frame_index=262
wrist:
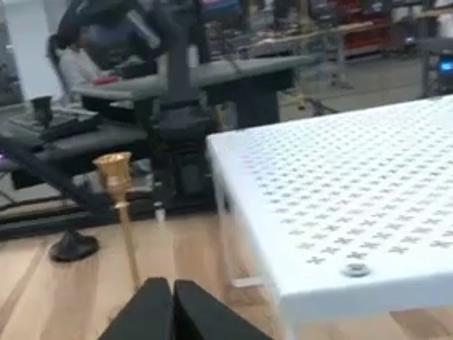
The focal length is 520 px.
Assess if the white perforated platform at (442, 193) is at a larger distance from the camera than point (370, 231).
yes
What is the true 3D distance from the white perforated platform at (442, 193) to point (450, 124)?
~15.0 centimeters
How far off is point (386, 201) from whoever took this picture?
~27.7 centimeters
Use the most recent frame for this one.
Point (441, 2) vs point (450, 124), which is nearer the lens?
point (450, 124)
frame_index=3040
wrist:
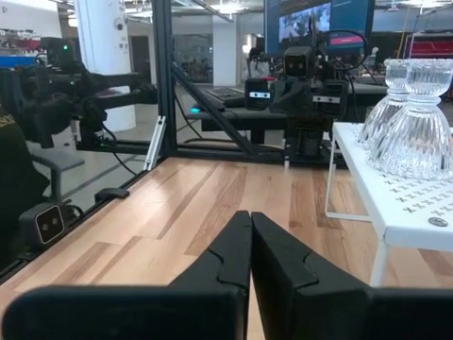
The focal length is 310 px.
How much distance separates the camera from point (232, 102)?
~116.0 centimeters
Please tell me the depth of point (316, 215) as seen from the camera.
~51.7 centimeters
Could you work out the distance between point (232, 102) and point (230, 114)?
~12.6 centimeters
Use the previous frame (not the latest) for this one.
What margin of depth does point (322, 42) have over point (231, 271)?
~403.5 centimeters
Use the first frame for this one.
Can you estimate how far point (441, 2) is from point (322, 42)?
~87.8 centimeters
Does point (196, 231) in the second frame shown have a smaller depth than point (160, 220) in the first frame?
yes
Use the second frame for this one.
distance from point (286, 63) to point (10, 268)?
~53.2 centimeters
